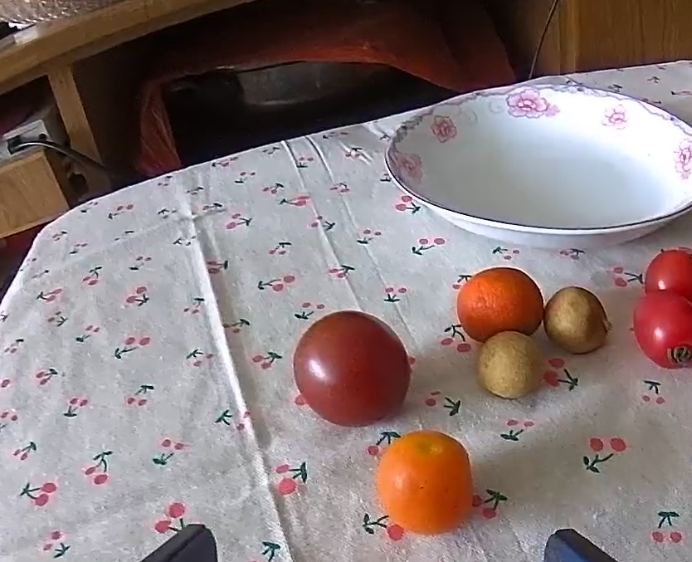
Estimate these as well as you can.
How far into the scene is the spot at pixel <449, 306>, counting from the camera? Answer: 27.3 cm
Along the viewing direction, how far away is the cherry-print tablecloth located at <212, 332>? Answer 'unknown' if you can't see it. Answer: 28.3 cm
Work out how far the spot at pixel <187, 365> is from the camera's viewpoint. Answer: 26.7 cm
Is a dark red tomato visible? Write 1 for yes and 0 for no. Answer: 1
